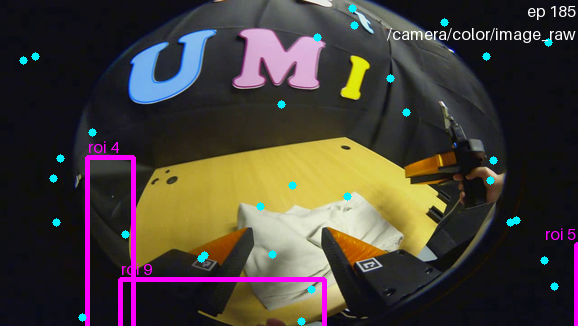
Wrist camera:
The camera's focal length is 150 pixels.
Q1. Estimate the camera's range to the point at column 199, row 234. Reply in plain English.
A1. It's roughly 261 millimetres from the lens.

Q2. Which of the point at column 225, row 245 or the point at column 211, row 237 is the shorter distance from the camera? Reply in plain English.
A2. It's the point at column 225, row 245.

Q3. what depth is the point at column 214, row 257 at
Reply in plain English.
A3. It's 64 millimetres away.

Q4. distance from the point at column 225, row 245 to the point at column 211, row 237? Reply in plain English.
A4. Roughly 251 millimetres.

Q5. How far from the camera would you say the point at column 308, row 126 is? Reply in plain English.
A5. Its depth is about 662 millimetres.

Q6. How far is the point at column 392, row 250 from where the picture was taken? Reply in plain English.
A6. 185 millimetres, roughly.

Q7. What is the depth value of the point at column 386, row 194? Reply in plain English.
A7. The point at column 386, row 194 sits about 409 millimetres away.

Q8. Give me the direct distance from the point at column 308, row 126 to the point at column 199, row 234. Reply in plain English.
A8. I get 646 millimetres.

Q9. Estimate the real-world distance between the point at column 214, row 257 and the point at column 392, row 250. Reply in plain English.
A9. Somewhere around 309 millimetres.

